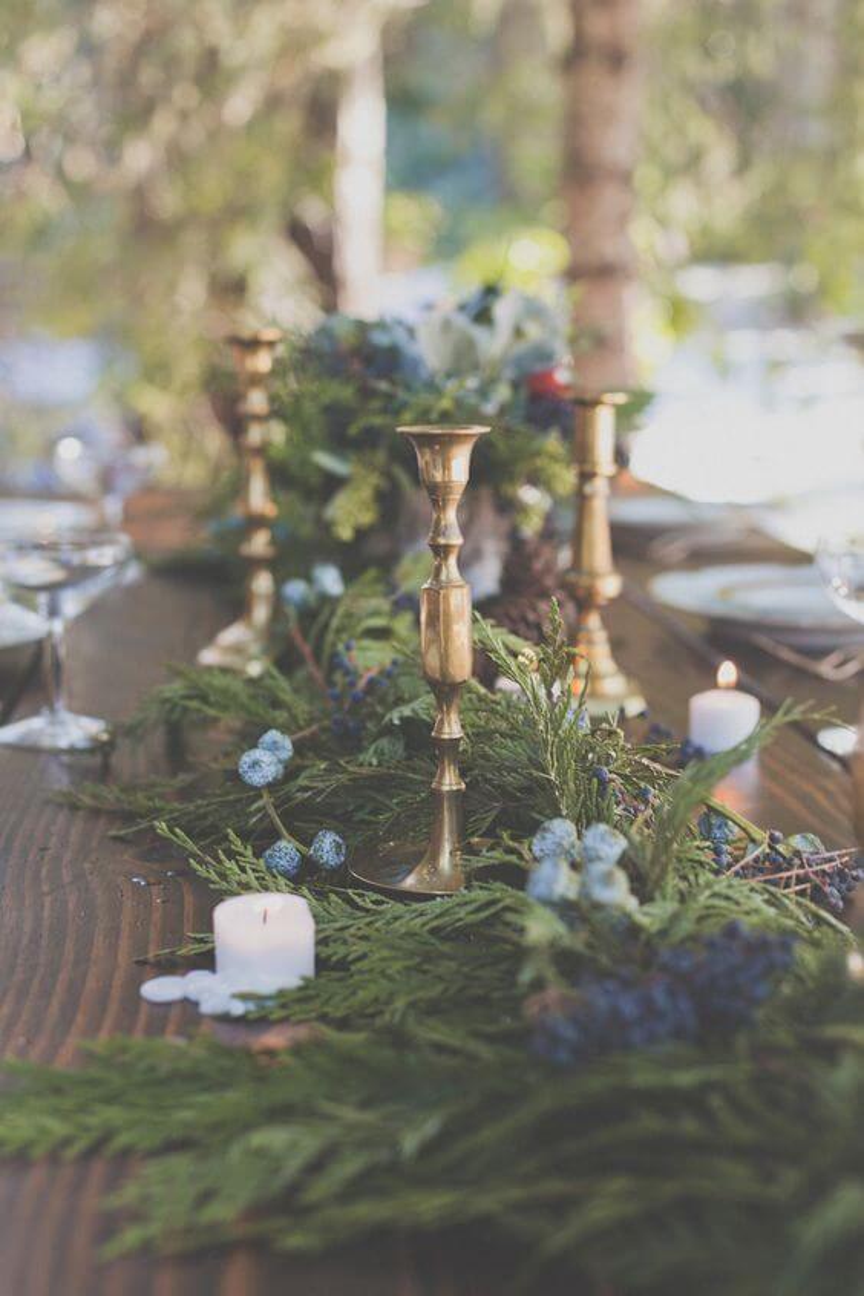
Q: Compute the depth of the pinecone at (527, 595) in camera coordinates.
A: Around 151.5 cm.
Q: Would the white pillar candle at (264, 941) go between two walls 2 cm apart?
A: Nope.
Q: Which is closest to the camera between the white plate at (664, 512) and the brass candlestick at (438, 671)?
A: The brass candlestick.
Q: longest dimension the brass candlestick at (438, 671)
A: Around 21.5 cm.
